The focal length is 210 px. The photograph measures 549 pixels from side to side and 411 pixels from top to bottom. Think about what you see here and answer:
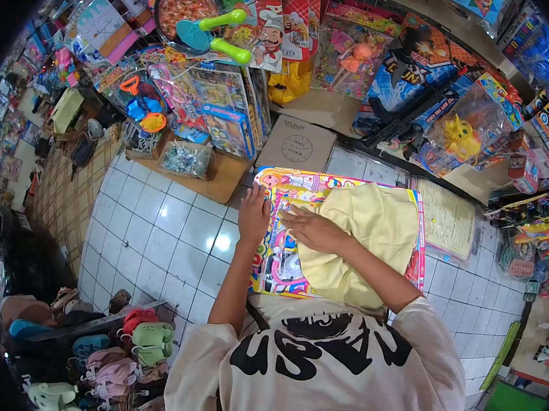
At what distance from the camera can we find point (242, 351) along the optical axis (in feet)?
0.750

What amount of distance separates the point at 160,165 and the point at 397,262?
1008 mm

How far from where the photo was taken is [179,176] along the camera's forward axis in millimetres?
931

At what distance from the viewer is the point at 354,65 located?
0.484 m

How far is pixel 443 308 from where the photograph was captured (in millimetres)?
833

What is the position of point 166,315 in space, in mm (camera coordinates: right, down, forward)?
(-593, 582, 919)

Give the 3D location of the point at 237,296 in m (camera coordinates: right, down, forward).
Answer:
(-0.074, 0.175, 0.378)

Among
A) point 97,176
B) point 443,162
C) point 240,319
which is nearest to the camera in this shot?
point 240,319

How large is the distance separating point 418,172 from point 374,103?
2.316 feet

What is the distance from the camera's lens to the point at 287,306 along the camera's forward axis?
1.323 feet

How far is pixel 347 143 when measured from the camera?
1.073 metres

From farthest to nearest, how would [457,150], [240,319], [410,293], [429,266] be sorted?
[429,266]
[457,150]
[240,319]
[410,293]

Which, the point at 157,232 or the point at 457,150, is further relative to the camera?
the point at 157,232

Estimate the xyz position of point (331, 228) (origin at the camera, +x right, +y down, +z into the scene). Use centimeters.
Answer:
(11.1, 4.5, 40.1)

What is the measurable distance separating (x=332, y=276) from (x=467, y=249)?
1118mm

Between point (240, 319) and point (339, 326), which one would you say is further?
point (240, 319)

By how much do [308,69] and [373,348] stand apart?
2.692 ft

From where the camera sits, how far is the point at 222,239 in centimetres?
102.0

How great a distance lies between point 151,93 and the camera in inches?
26.85

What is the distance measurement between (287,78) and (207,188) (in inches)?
23.40

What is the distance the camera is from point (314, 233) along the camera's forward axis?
393 mm

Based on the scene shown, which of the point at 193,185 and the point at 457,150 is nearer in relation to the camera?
the point at 457,150

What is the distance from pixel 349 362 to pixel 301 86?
846 mm
